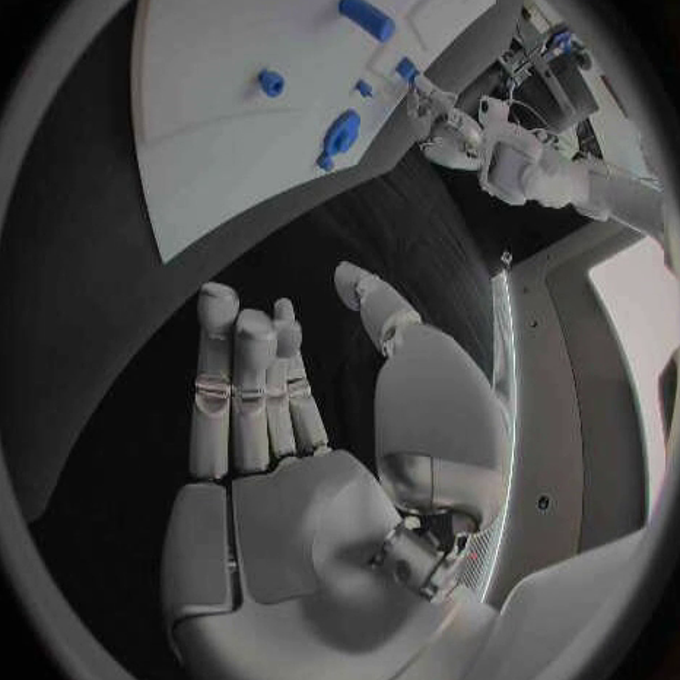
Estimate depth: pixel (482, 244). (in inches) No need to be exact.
Approx. 91 in
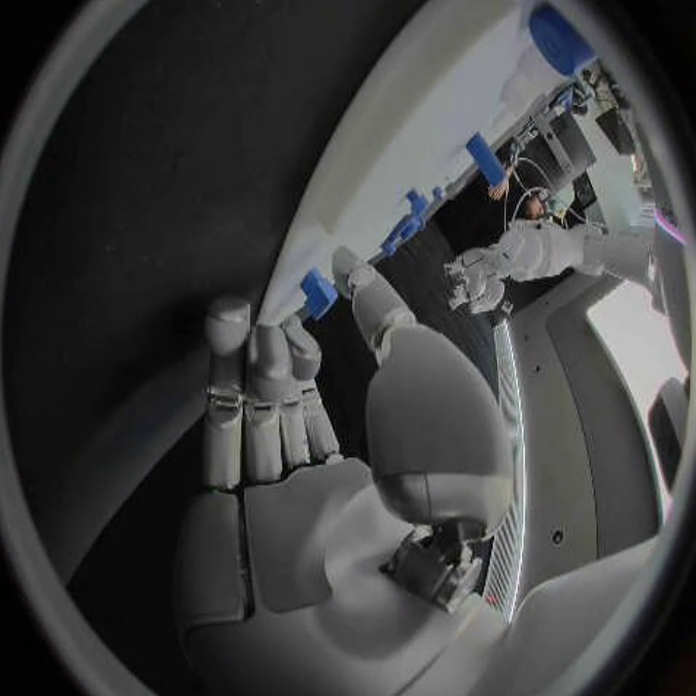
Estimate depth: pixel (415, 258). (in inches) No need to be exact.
Approx. 56 in
